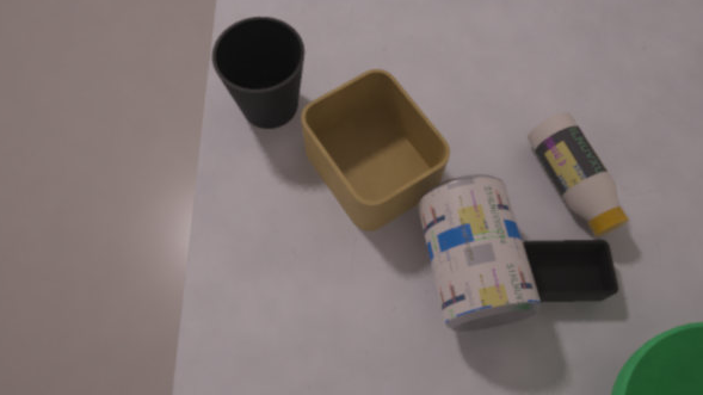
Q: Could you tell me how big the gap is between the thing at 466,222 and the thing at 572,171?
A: Approximately 0.055 metres
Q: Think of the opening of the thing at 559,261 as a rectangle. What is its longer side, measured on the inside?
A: Approximately 0.067 metres
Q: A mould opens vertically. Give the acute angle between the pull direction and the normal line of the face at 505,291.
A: Approximately 5 deg
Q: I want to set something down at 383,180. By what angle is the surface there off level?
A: Approximately 0 deg
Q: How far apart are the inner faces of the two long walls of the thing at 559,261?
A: Approximately 0.040 metres
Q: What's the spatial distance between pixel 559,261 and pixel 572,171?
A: Approximately 0.079 metres
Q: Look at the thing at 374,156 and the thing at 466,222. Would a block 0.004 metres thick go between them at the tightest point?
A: Yes
